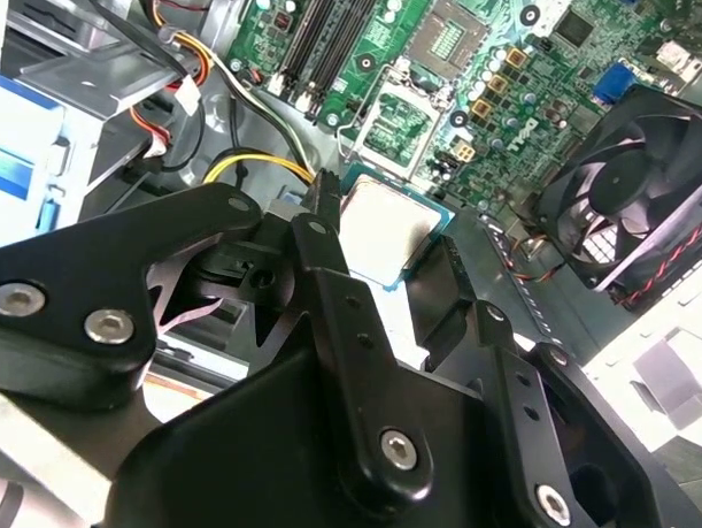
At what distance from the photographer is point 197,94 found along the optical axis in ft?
0.795

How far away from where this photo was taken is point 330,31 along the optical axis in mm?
282

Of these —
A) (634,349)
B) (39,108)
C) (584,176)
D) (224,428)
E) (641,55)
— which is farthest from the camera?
(641,55)

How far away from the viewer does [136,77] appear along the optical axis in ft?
0.680

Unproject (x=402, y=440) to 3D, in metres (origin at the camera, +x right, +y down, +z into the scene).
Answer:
(0.007, 0.025, 0.065)

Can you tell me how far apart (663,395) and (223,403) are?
0.361m

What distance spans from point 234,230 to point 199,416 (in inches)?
1.88

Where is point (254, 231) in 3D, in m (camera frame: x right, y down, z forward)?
(-0.023, -0.008, 0.108)

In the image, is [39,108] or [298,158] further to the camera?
[298,158]

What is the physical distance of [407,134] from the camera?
0.320 meters

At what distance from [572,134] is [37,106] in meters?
0.316

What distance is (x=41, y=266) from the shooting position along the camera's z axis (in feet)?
0.225

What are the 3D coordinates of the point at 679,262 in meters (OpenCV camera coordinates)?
(0.147, -0.001, 0.202)

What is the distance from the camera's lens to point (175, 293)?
0.101 m

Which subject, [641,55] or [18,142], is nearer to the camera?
[18,142]

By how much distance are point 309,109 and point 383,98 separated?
0.166ft

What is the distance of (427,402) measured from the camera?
8.5cm

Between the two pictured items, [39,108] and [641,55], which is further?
[641,55]

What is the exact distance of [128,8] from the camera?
0.776 feet

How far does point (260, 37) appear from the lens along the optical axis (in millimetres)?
285

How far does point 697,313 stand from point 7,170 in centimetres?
29.8

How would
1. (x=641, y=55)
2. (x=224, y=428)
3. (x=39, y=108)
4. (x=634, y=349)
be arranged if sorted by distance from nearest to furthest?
(x=224, y=428) < (x=39, y=108) < (x=634, y=349) < (x=641, y=55)
